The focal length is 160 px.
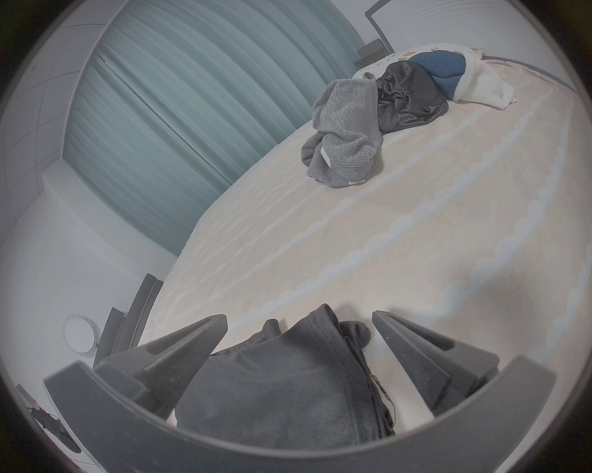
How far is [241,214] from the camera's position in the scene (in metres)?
0.473

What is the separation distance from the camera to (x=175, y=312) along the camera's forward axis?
0.374 m

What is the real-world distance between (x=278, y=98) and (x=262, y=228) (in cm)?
125.3

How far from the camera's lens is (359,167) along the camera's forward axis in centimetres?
18.7

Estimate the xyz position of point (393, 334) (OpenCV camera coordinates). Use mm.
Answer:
(48, 48, 63)

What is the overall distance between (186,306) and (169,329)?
116 millimetres

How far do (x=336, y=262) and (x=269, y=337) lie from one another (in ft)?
0.326

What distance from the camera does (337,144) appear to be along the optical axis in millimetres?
200

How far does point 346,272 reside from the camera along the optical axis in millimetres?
146

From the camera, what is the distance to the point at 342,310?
0.414 ft

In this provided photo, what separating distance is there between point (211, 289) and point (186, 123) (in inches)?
58.85

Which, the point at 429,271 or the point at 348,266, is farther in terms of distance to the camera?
the point at 348,266

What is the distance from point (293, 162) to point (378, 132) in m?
0.279

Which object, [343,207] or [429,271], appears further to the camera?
[343,207]

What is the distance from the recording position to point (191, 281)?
417 mm

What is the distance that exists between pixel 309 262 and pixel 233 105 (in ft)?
4.687

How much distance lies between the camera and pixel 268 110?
1.045m

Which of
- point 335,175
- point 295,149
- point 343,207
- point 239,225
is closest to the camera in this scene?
point 343,207

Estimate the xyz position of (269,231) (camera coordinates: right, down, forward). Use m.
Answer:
(-0.046, -0.009, 0.286)

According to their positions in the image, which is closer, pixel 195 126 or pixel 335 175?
pixel 335 175

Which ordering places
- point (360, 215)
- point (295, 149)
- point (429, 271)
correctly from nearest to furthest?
point (429, 271) < point (360, 215) < point (295, 149)

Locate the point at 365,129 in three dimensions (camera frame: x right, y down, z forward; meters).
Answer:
(0.111, -0.169, 0.210)

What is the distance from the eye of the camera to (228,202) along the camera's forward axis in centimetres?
77.8
